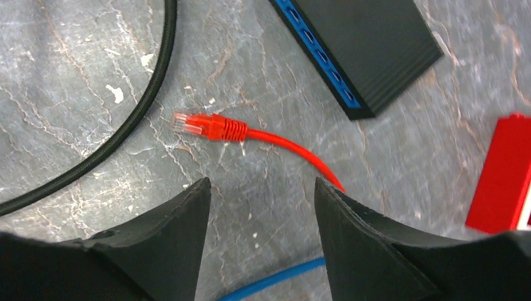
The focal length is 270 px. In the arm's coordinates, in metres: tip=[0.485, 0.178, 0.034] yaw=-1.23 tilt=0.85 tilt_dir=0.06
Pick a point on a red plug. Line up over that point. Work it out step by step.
Red plug: at (215, 126)
Going straight down, the gripper lands at: (250, 175)
Gap right in the image ≈ -0.024 m
Gap up in the image ≈ 0.031 m
Image right, in the arm's axes = (cos(yaw), sin(yaw)) = (cos(-1.23), sin(-1.23)) = (0.334, -0.942)
Image up, in the arm's axes = (-sin(yaw), cos(yaw)) = (0.942, 0.334)
Move = gap right · image right + gap up · image up = -0.024 · (0.334, -0.942) + 0.031 · (0.942, 0.334) = (0.021, 0.033) m
New position = tip + move = (0.485, 0.178) + (0.021, 0.033) = (0.506, 0.211) m
Distance to move = √(0.021² + 0.033²) = 0.039 m
Lined up to begin with (within 0.02 m)? 0.039 ≥ 0.02, so no
